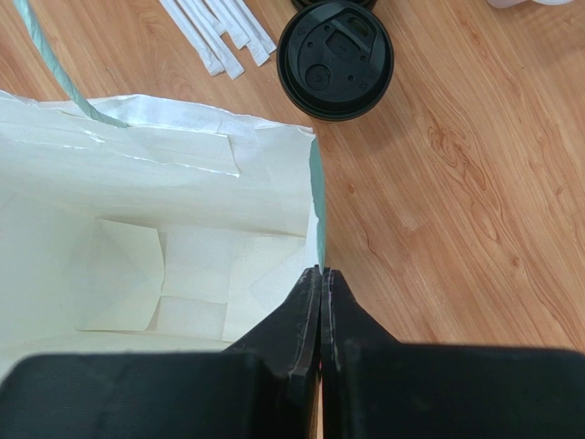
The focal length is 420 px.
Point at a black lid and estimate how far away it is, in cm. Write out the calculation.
Location: (335, 53)
Opposite edges: (277, 61), (393, 61)
Apparent size = 393 - 277 = 116 px
Physical size ≈ 8.7 cm
Distance = focal length × physical size / apparent size = 420 × 8.7 / 116 = 31.5 cm
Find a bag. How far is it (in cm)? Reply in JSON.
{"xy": [118, 239], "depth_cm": 36.6}
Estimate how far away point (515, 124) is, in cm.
41.4
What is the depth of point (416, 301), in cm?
41.9
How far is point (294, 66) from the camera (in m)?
0.30
